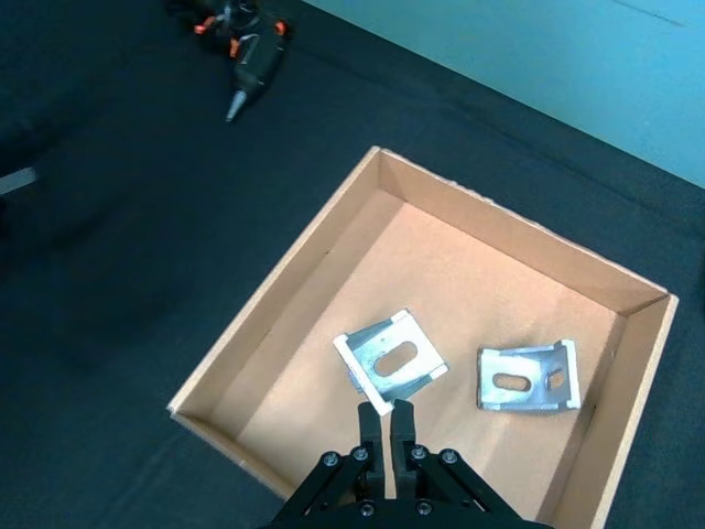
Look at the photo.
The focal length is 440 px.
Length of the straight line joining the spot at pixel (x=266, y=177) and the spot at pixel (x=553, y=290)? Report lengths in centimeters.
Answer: ~21.7 cm
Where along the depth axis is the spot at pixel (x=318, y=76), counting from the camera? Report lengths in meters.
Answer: The spot at pixel (x=318, y=76) sits about 0.369 m away.
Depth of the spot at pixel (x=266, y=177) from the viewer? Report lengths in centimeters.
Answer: About 32.3 cm.
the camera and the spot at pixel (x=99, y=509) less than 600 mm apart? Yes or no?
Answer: Yes
